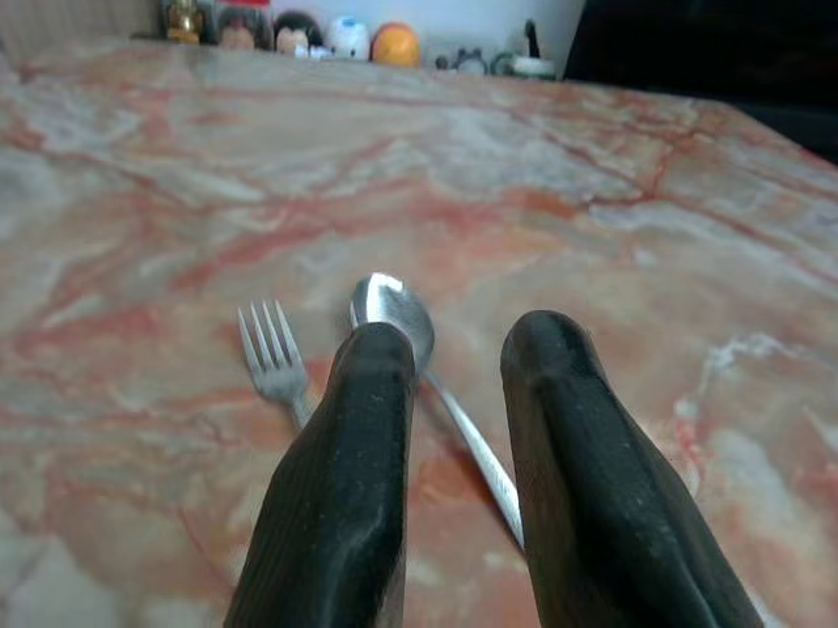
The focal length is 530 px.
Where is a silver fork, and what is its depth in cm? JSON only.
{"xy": [278, 372], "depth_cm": 24.4}
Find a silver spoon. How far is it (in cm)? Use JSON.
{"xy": [382, 300], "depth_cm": 26.3}
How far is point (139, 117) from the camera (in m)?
0.45
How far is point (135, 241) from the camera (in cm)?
31.1
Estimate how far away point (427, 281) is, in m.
0.32
